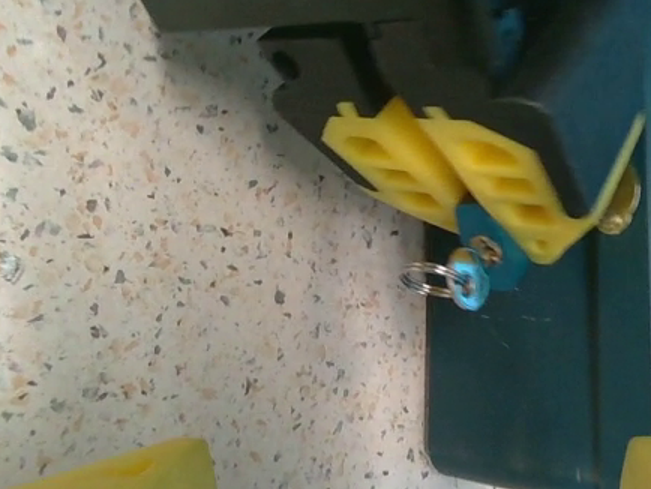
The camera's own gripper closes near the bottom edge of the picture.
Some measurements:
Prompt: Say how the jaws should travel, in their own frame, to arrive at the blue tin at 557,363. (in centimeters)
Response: right: 3.8 cm / down: 2.5 cm / forward: 6.0 cm

